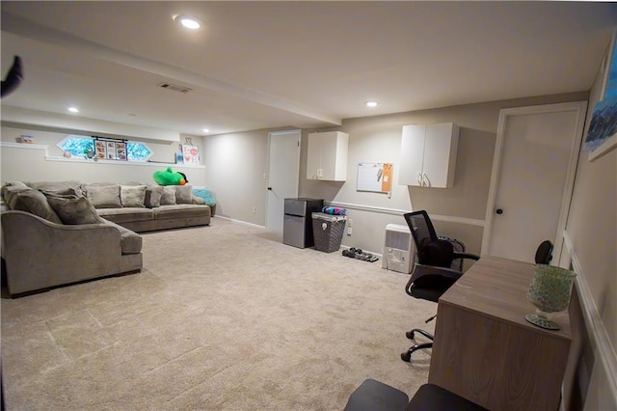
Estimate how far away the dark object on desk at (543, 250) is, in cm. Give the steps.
Endpoints: (545, 240), (545, 264)
Actual span ≈ 16.5 cm
Apparent span = 264 − 240 = 24 px
Focal length ≈ 280 px
Distance from the camera = focal length × actual span / apparent span = 280 × 16.5 / 24 = 192.5 cm
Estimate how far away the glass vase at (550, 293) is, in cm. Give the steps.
Endpoints: (555, 266), (541, 328)
Actual span ≈ 25.5 cm
Apparent span = √((555 − 541)² + (328 − 266)²) = 64 px
Distance from the camera = focal length × actual span / apparent span = 280 × 25.5 / 64 = 111.6 cm
